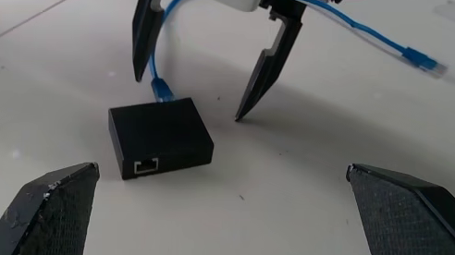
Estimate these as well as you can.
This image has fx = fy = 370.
| the small black box at pixel (158, 138) measured width | 5.4cm. |
| the small black box at pixel (158, 138) depth value | 20.7cm. |
